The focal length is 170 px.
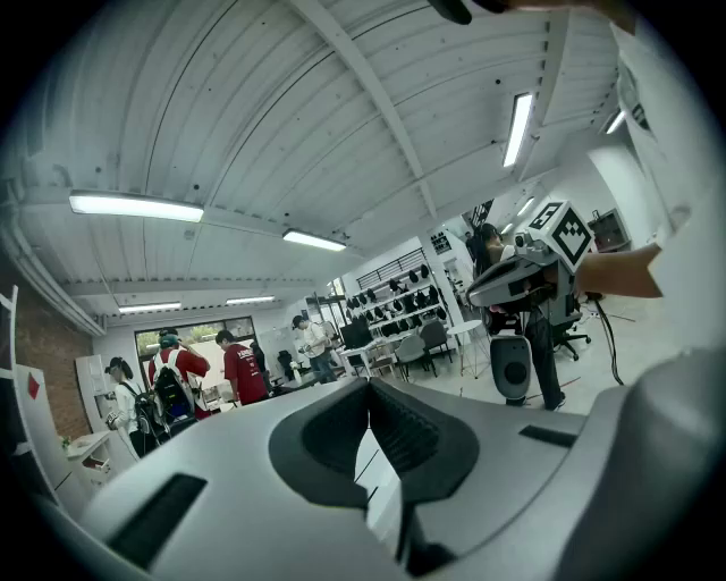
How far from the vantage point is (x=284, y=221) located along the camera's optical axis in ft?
7.568

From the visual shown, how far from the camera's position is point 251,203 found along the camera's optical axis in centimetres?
172.9

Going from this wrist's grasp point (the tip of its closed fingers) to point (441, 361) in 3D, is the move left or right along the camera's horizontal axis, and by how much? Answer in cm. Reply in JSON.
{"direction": "right", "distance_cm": 143.3}

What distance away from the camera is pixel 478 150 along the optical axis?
189.1 cm

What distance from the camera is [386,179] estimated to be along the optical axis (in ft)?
7.307

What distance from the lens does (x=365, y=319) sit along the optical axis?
380.2 cm

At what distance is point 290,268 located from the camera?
12.719ft

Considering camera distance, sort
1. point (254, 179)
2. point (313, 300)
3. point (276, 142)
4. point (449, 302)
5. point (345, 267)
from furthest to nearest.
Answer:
point (313, 300) > point (345, 267) > point (449, 302) > point (254, 179) > point (276, 142)

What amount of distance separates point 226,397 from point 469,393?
398.2 cm

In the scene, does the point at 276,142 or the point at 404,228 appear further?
the point at 404,228

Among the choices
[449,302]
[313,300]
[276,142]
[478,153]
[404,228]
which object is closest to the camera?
[276,142]

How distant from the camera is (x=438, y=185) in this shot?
265.6cm

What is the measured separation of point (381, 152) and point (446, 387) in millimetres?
3162

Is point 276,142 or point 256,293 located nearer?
point 276,142

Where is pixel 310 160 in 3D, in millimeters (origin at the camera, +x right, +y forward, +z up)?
(-592, 1531, 1403)

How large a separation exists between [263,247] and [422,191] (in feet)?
9.295

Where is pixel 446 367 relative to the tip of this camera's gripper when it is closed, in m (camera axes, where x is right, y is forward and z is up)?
(1.392, 2.547, -1.267)

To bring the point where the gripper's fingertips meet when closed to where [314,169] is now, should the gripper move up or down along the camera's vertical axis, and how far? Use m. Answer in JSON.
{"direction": "up", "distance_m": 1.438}

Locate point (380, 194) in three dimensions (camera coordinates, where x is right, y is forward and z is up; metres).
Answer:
(0.243, 2.518, 1.542)

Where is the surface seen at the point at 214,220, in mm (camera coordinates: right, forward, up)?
(-1623, 1419, 760)

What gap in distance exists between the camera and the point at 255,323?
502.5 centimetres

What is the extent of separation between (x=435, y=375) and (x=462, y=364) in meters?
0.473

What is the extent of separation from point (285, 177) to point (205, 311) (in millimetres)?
4788

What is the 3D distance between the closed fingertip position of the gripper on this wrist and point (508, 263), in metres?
0.262

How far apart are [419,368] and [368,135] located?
145.28 inches

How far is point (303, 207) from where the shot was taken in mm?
2188

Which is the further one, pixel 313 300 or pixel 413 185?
pixel 313 300
